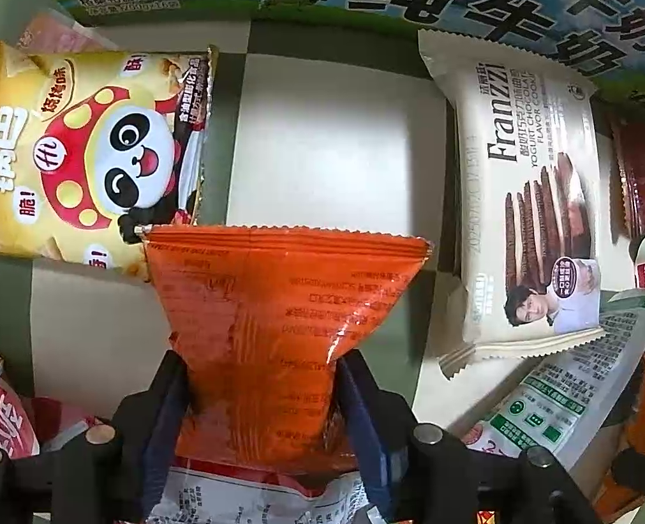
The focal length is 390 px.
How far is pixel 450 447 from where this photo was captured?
71 mm

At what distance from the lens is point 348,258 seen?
0.296 ft

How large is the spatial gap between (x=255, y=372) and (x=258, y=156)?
7.9cm

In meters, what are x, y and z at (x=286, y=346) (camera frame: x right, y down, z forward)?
(-0.008, 0.020, 0.090)

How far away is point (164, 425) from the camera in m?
0.075

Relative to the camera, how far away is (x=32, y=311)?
0.432 ft

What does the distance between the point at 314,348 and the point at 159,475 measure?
0.046 m

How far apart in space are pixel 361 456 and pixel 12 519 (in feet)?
0.241

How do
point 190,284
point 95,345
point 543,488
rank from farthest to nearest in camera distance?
point 95,345, point 190,284, point 543,488

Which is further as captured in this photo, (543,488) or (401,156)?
(401,156)

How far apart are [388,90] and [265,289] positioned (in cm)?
9.9

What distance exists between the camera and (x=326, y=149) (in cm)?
13.9

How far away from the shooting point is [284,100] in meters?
0.136

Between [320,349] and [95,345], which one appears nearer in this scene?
[320,349]

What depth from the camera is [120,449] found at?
6.2 centimetres

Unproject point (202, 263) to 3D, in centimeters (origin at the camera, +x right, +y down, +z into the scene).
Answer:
(-2.8, 0.0, 8.8)

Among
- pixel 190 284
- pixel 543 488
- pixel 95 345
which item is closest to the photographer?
pixel 543 488

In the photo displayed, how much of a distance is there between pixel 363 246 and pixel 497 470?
0.195 ft

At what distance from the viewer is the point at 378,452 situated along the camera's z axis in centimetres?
7.1

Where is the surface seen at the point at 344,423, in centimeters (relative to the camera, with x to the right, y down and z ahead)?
(0.7, 4.2, 9.5)

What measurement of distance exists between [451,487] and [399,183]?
0.110 m

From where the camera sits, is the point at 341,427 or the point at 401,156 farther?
the point at 401,156

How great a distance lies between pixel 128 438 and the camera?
0.217 ft
